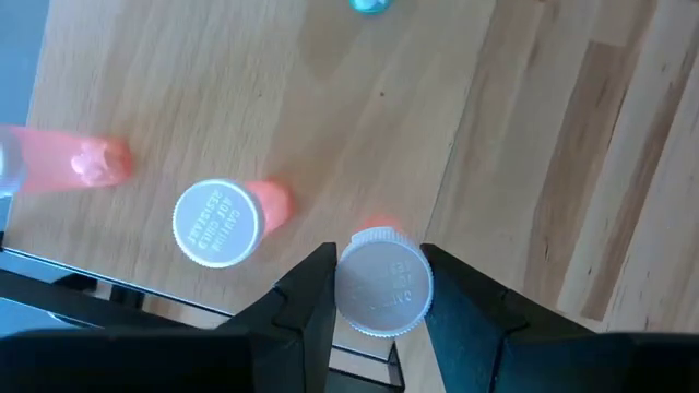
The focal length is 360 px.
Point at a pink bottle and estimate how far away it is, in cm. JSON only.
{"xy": [51, 159], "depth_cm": 12.8}
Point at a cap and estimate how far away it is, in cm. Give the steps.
Location: (216, 217)
Edge pixels: (173, 223), (263, 223)
Size in the image = 263 − 173 = 90 px
Physical size ≈ 2.7 cm
Depth = focal length × physical size ÷ size in the image = 360 × 2.7 ÷ 90 = 10.8 cm
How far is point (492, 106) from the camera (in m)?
0.30
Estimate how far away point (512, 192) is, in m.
0.30
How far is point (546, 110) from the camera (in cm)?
29.5
